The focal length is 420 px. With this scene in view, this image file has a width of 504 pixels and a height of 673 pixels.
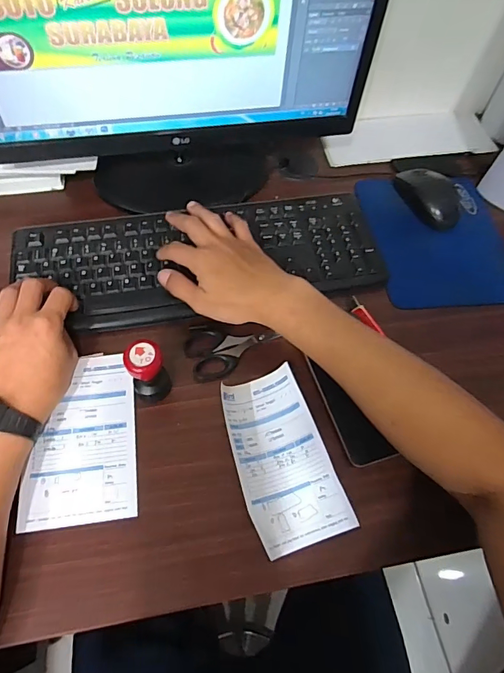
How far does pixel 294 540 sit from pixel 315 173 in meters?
0.488

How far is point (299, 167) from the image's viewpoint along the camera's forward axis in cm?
61.8

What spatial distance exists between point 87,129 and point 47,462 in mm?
363

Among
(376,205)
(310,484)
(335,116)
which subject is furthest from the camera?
(376,205)

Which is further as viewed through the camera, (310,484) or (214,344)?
(214,344)

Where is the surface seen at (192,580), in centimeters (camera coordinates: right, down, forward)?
(-5.2, 21.1, 36.0)

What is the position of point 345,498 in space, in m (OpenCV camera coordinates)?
(0.083, 0.144, 0.377)

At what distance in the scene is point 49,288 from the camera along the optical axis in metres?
0.413

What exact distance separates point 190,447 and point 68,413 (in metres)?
0.129

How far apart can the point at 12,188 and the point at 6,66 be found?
0.186m

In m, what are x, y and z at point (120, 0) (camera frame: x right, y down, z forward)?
(-0.120, -0.305, 0.374)

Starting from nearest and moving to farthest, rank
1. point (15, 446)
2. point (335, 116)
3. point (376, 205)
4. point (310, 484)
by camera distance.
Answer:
point (15, 446), point (310, 484), point (335, 116), point (376, 205)

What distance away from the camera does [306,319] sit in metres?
0.390

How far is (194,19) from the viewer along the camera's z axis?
40.0cm

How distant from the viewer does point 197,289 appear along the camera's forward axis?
0.429m

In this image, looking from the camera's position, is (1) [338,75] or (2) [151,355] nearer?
(2) [151,355]

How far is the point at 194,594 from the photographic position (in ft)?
1.169

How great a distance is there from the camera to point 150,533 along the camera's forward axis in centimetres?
37.5

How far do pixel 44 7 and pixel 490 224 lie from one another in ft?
1.889

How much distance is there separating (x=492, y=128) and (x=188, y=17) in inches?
20.57

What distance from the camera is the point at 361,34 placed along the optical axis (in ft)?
1.457

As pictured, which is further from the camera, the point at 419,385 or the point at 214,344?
the point at 214,344

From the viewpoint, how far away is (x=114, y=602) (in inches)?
13.84
